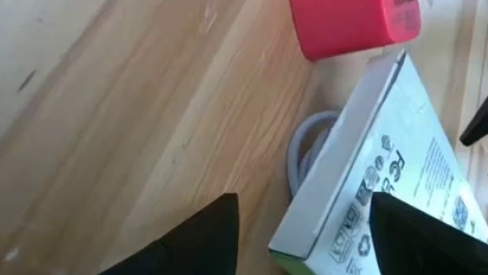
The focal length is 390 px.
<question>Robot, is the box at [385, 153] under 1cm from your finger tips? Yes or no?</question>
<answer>no</answer>
